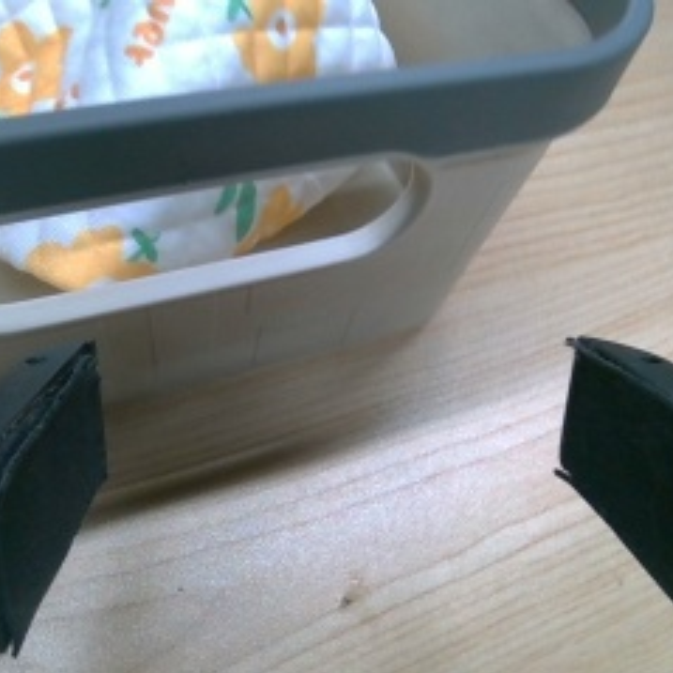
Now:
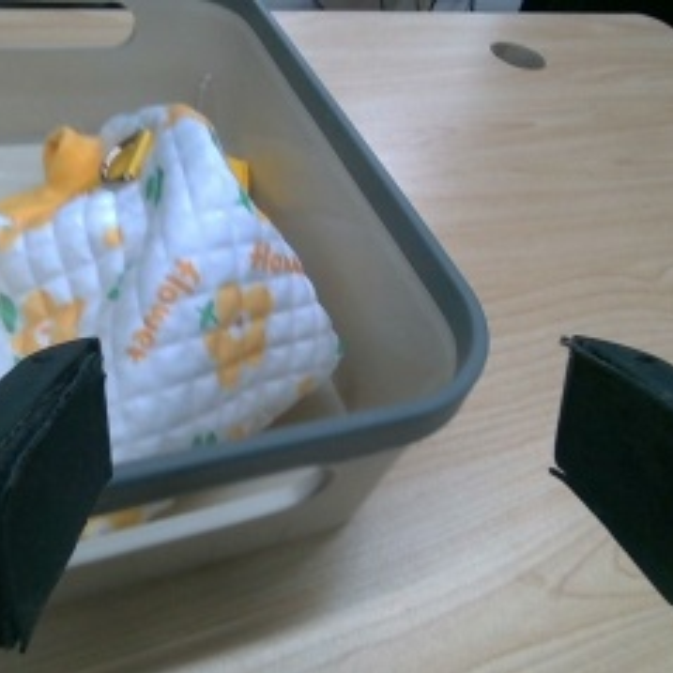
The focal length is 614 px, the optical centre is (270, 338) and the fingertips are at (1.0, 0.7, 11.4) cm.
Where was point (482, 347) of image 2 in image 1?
[644, 13]
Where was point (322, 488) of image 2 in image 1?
[408, 223]
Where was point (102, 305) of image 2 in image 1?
[94, 20]
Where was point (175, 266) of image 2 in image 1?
out of view
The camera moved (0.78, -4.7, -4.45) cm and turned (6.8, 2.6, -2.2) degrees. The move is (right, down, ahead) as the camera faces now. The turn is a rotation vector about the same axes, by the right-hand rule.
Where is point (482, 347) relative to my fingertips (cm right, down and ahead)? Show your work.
Same point in image 1: (644, 13)
Lens distortion: small
Corrected for the turn = (644, 13) rotated by (-6.8, -2.6, 2.2) degrees = (599, 121)
Shift in y = 121 - 347 = -226 px
Pixels from centre = 121 - 338 = -217 px
Depth = (focal length * move down - pixels from centre * move ahead) / shift = (614 * (-4.7) - (-217) * (-4.45)) / (-226) = (-2885.8 - 965.65) / (-226) = -3851.45 / (-226) = 17.0 cm
Right of the camera = (x - centre x) * depth / focal length = (482 - 270) * 17.0 / 614 = 5.9 cm
Down from the camera = (y - centre y) * depth / focal length = (347 - 338) * 17.0 / 614 = 0.2 cm
From the fingertips = (right, down, depth) - fingertips = (5.9, 0.2, 17.0) - (1.0, 0.7, 11.4) = (4.9, -0.5, 5.6) cm
Between the fingers? no
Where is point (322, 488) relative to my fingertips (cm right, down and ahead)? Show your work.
Same point in image 1: (408, 223)
Lens distortion: small
Corrected for the turn = (408, 223) rotated by (-6.8, -2.6, 2.2) degrees = (380, 303)
Shift in y = 303 - 488 = -185 px
Pixels from centre = 303 - 338 = -35 px
Depth = (focal length * move down - pixels from centre * move ahead) / shift = (614 * (-4.7) - (-35) * (-4.45)) / (-185) = (-2885.8 - 155.75) / (-185) = -3041.55 / (-185) = 16.4 cm
Right of the camera = (x - centre x) * depth / focal length = (322 - 270) * 16.4 / 614 = 1.4 cm
Down from the camera = (y - centre y) * depth / focal length = (488 - 338) * 16.4 / 614 = 4.0 cm
From the fingertips = (right, down, depth) - fingertips = (1.4, 4.0, 16.4) - (1.0, 0.7, 11.4) = (0.4, 3.3, 5.0) cm
Between the fingers? no
